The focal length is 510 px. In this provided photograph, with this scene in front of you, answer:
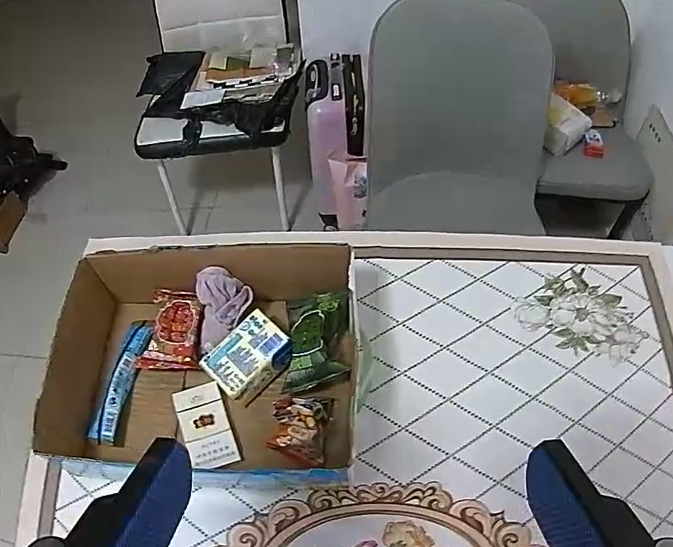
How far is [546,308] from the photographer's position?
2.086 ft

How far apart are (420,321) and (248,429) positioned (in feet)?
0.82

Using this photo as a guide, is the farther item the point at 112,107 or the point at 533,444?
the point at 112,107

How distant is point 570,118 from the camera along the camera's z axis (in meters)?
1.18

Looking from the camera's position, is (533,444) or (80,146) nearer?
(533,444)

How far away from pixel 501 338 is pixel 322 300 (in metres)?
0.23

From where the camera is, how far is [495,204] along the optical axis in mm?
1120

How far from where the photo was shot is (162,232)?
1.68 meters

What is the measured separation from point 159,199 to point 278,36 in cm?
72.6

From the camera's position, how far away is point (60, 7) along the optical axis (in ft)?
9.76

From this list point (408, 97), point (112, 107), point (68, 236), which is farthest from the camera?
point (112, 107)

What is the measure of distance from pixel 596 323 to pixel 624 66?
1.03 m

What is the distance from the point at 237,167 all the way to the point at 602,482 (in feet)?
5.32

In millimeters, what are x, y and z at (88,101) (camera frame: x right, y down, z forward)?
(-1217, -858, 2192)

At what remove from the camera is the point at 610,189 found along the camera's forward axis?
3.872ft

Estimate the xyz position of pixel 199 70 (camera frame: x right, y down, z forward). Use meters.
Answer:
(-0.414, -0.616, 1.420)

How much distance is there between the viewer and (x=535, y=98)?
0.98 m

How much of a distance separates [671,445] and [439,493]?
31.3 centimetres

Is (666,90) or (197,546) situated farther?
(666,90)

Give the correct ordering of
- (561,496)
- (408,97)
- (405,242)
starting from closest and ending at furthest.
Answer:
(561,496) < (405,242) < (408,97)

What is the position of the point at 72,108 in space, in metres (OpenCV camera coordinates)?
(-1.294, -0.823, 2.172)

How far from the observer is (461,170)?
3.757ft

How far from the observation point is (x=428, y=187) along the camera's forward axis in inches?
45.29
